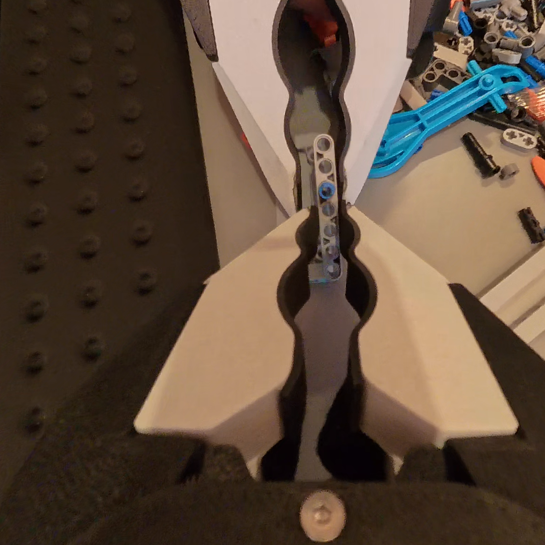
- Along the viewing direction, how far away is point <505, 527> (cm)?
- Close to 5 centimetres.
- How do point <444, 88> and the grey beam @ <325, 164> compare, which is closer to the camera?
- The grey beam @ <325, 164> is in front.
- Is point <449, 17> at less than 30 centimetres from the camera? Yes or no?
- Yes.
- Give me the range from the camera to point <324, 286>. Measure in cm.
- I'd say 17 centimetres.
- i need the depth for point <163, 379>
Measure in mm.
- Maybe 76 millimetres.
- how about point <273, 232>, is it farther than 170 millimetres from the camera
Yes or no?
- No.
